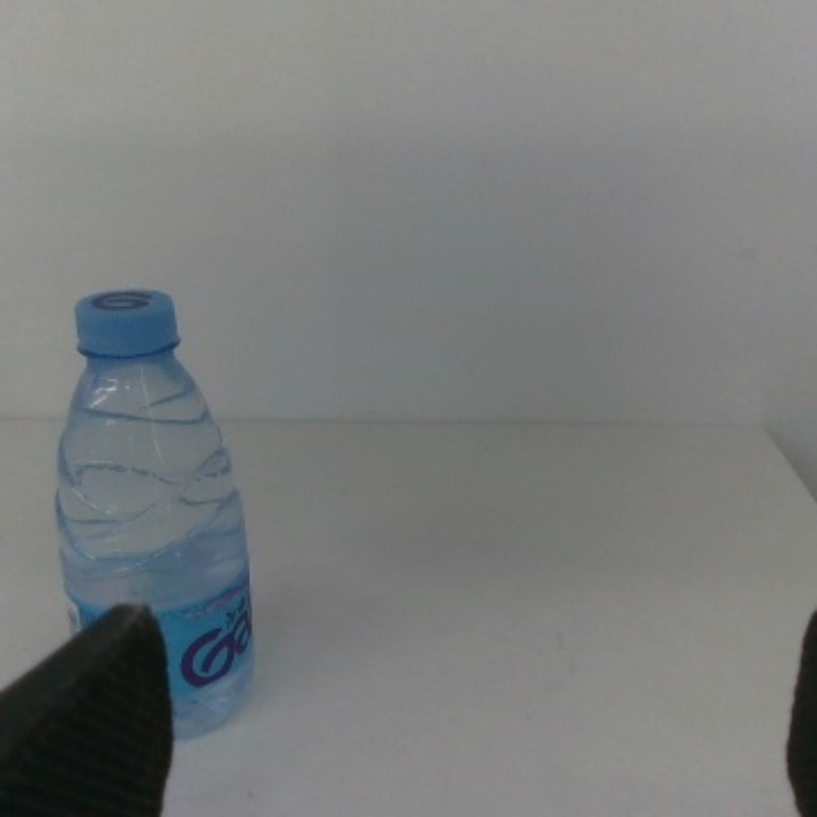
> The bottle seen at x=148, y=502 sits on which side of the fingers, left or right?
Left.
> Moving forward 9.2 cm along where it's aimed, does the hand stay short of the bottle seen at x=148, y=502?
Yes.
